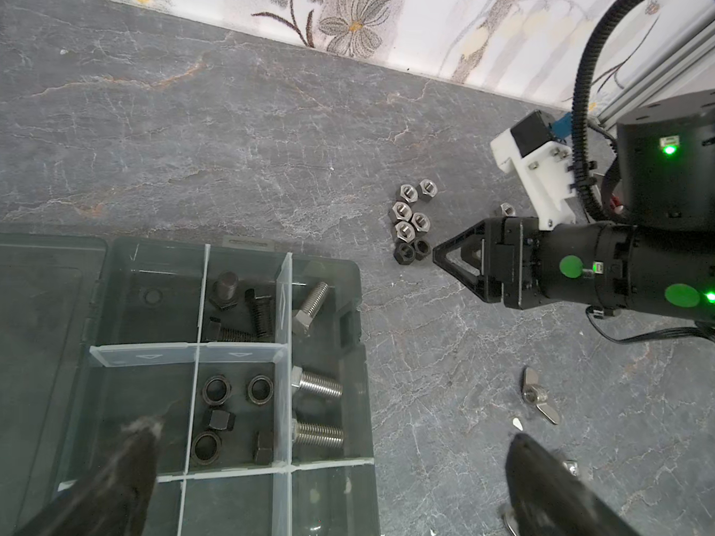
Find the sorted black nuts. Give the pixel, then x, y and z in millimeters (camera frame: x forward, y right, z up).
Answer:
(220, 419), at (260, -100, -102)

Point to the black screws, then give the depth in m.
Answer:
[259, 309], 0.304 m

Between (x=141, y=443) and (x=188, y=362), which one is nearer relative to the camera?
(x=141, y=443)

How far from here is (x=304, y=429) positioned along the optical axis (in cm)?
28.4

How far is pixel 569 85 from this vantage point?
2.317 feet

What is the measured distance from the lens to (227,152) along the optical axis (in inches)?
14.58

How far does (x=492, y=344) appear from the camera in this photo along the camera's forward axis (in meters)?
0.414

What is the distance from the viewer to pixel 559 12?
1.861 feet

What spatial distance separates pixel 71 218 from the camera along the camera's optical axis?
0.938 ft

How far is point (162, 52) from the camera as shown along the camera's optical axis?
38.6cm

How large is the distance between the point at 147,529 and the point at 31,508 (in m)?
0.071

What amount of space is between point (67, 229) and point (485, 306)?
0.424 m

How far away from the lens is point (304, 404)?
305 mm

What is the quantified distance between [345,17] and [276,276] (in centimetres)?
39.2

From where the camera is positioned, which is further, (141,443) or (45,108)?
(45,108)

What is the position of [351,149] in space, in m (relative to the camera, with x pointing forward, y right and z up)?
(0.444, -0.009, 0.141)

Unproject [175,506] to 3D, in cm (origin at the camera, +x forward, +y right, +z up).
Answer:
(25.1, -12.8, -15.4)

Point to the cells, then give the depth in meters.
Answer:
[240,353], 0.268 meters

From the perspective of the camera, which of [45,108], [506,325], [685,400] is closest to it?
[45,108]

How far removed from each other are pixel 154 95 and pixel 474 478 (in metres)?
0.479
